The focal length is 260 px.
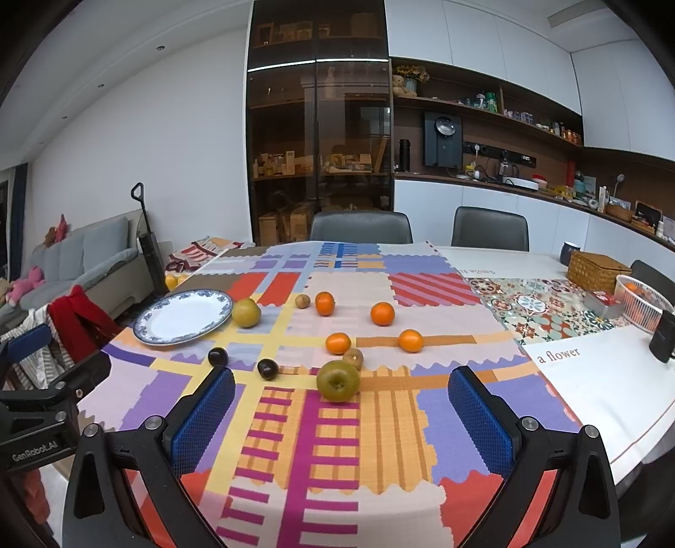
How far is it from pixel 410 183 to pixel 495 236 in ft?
1.71

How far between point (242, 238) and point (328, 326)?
1622mm

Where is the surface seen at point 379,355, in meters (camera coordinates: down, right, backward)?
(0.091, 0.053, -0.354)

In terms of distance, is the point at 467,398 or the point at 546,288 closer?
the point at 467,398

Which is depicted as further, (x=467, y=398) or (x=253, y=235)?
(x=253, y=235)

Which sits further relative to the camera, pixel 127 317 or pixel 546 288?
pixel 127 317

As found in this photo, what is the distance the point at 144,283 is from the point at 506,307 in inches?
97.36

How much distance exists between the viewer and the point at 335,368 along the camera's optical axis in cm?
27.0

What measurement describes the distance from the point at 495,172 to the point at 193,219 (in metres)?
2.29

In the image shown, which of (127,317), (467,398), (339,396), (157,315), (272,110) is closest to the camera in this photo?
(467,398)

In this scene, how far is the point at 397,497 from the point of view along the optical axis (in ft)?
0.56

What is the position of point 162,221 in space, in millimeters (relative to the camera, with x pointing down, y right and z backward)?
(-574, -1494, -1744)

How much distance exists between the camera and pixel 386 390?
0.968 ft

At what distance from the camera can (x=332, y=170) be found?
135.7 centimetres

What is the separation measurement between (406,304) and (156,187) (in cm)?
218.6

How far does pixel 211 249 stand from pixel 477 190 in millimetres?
1685

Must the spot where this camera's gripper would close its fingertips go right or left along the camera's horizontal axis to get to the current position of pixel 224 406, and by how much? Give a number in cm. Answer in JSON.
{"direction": "left", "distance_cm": 5.0}

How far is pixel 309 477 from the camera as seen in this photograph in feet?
0.63

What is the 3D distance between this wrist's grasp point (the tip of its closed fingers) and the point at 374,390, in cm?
19.0

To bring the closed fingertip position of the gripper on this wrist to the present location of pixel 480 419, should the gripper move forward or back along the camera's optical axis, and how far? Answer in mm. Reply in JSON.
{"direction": "back", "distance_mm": 55}

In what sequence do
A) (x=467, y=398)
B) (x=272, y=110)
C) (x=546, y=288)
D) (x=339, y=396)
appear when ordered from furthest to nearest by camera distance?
1. (x=272, y=110)
2. (x=546, y=288)
3. (x=339, y=396)
4. (x=467, y=398)

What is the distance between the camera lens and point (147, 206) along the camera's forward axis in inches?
66.23

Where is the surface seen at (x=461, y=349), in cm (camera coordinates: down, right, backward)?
(8.8, 18.0, -35.6)

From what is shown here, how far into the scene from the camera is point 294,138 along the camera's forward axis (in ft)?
4.37

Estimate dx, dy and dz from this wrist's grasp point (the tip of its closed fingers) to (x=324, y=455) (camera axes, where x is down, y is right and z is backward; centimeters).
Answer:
(12.2, -1.8, -8.6)

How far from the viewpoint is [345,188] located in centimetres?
142.7

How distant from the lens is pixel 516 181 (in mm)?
1158
